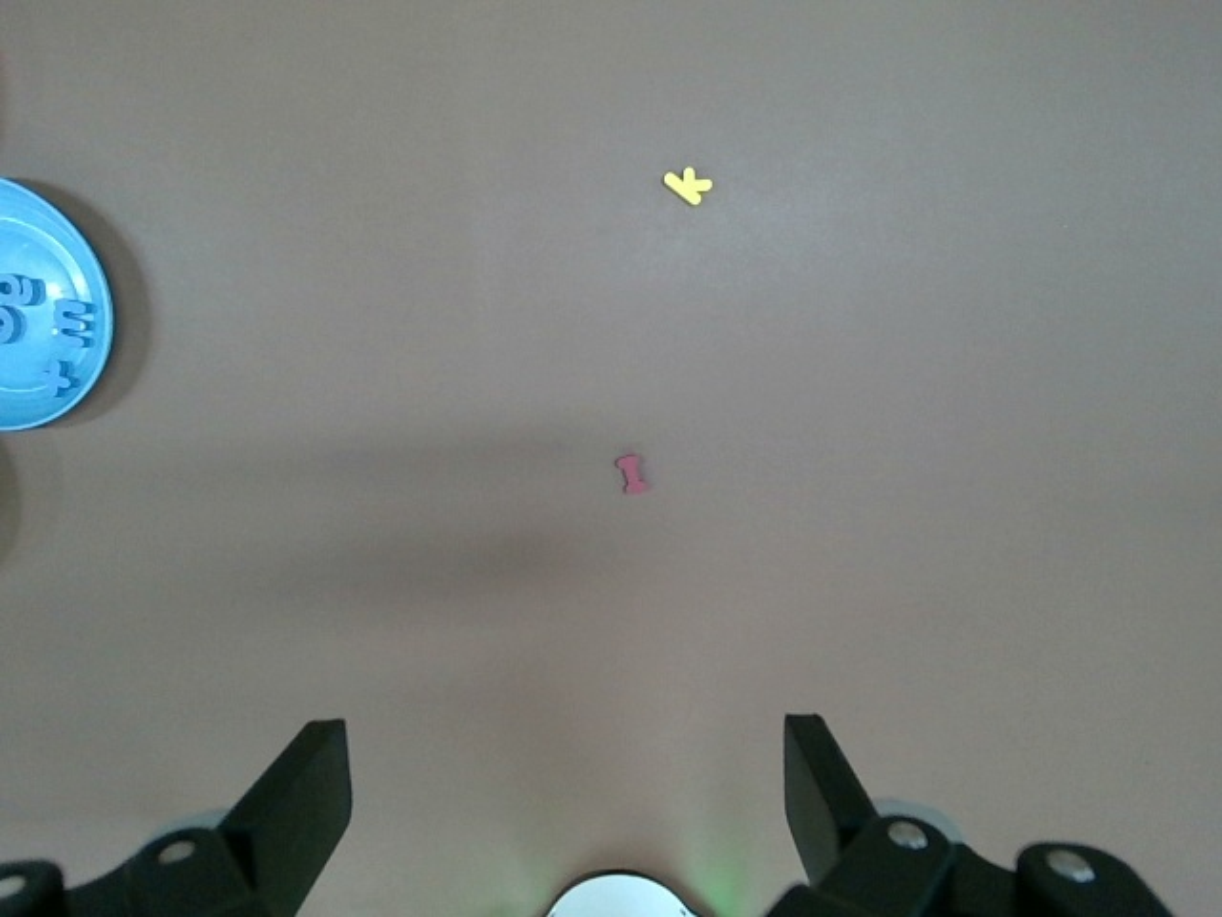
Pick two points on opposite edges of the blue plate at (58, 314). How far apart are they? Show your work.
Physical size ≈ 16.0 cm
Edge pixels: (56, 211), (56, 417)
Size in the image = 417 - 211 = 206 px
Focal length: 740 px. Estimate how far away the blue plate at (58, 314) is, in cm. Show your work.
Depth = focal length · physical size / size in the image = 740 · 16.0 / 206 = 57.5 cm
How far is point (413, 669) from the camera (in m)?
0.660
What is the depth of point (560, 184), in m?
0.579
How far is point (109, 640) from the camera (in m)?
0.657
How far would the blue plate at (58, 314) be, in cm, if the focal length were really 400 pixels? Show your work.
Depth = focal length · physical size / size in the image = 400 · 16.0 / 206 = 31.1 cm
